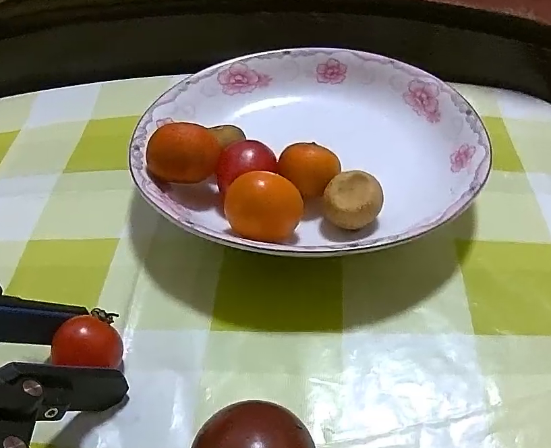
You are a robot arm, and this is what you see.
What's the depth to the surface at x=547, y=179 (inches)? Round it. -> 10 inches
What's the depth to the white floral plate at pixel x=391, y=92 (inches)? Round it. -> 12 inches
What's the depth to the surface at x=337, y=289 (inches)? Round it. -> 9 inches
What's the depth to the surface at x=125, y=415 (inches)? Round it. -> 7 inches
